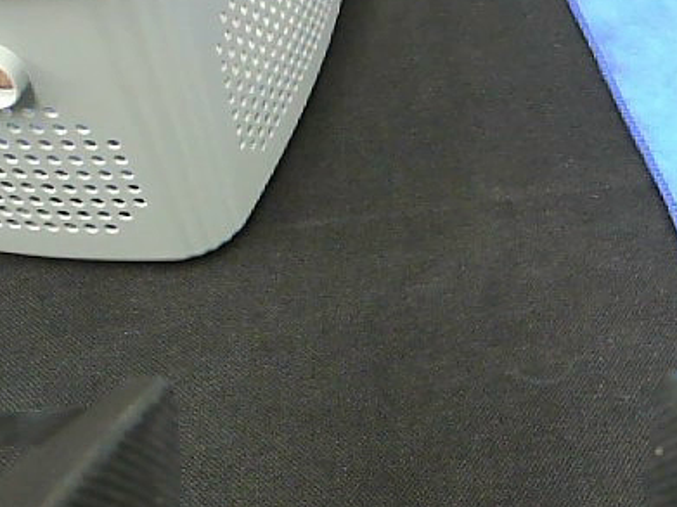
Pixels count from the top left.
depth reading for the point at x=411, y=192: 47.4 centimetres
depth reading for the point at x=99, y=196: 41.0 centimetres
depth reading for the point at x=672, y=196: 45.5 centimetres
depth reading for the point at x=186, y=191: 40.9 centimetres
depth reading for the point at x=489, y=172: 47.8 centimetres
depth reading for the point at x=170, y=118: 37.4 centimetres
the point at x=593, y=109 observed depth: 50.1 centimetres
